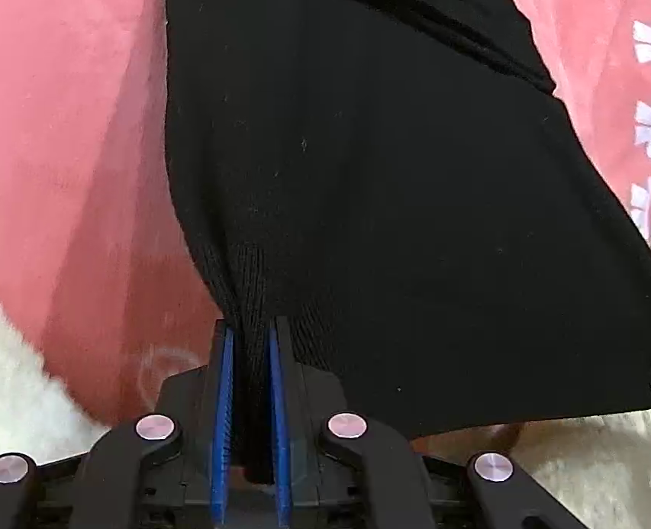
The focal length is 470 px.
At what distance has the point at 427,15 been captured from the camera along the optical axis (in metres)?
0.346

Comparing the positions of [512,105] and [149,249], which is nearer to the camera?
[149,249]

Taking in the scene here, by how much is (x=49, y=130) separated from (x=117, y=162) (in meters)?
0.051

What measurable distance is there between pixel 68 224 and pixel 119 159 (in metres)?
0.052

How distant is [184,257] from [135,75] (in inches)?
5.01

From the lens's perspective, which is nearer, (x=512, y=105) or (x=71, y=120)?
(x=71, y=120)

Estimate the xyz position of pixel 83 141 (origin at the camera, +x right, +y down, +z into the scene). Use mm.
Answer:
(-147, -74, 254)

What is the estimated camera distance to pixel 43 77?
249mm

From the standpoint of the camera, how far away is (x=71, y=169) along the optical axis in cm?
24.8

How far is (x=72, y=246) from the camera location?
0.796 feet

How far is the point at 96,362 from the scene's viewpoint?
23.9 cm

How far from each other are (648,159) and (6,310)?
0.932 meters

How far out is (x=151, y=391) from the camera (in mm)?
253

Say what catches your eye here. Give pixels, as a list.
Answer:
- black ribbed knit garment (350, 132)

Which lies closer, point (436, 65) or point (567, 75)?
point (436, 65)

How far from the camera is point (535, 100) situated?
0.381m

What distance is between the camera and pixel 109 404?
0.239 metres

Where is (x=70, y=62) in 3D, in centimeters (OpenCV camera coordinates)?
(-16.7, -13.3, 25.8)
